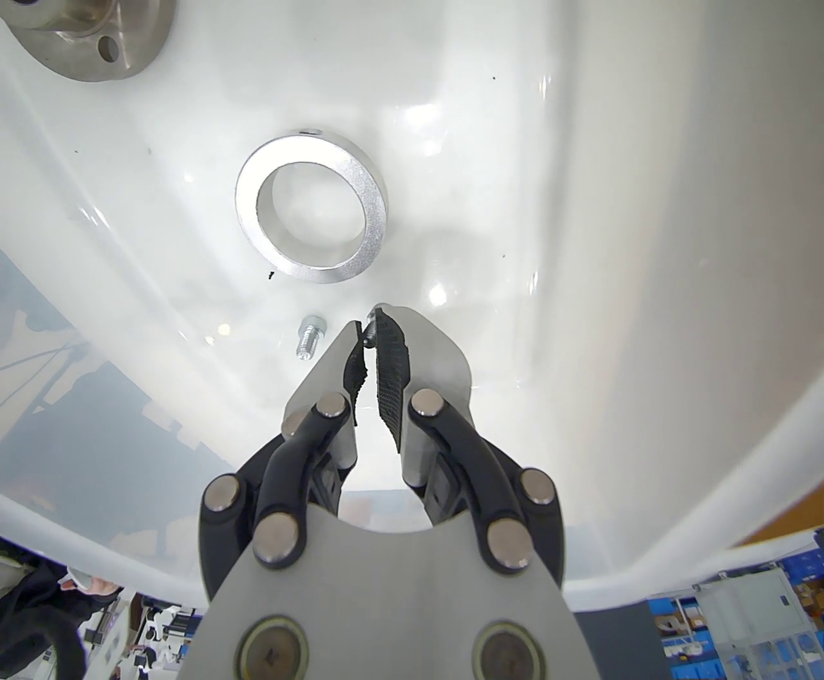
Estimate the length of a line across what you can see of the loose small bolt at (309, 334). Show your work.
Actual size ≈ 2.2 cm
Edge pixels: (298, 358), (319, 316)
Size in the image = √((319 − 298)² + (358 − 316)²) = 47 px
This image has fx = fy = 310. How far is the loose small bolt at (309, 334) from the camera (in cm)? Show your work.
Depth = focal length × actual size / size in the image = 310 × 2.2 / 47 = 14.5 cm
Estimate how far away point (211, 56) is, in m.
0.09
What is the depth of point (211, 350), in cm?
16.8
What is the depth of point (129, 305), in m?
0.15
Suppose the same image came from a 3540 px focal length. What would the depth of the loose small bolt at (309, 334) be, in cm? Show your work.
Depth = focal length × actual size / size in the image = 3540 × 2.2 / 47 = 165.7 cm
